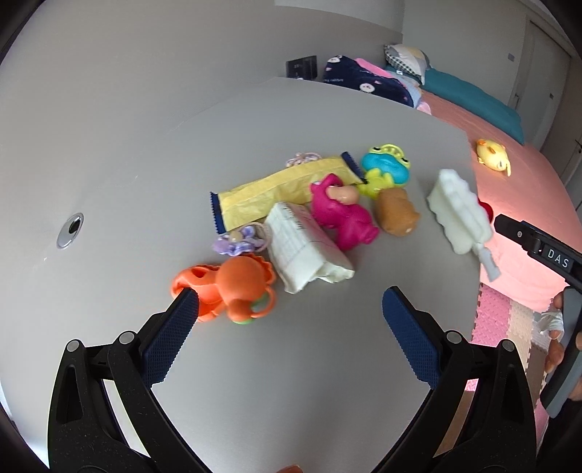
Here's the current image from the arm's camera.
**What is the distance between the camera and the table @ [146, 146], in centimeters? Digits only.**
30.9

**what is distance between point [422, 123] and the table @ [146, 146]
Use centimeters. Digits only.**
51.0

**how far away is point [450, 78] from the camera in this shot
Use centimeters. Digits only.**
119.7

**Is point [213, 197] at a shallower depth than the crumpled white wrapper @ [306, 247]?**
No.

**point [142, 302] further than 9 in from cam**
No.

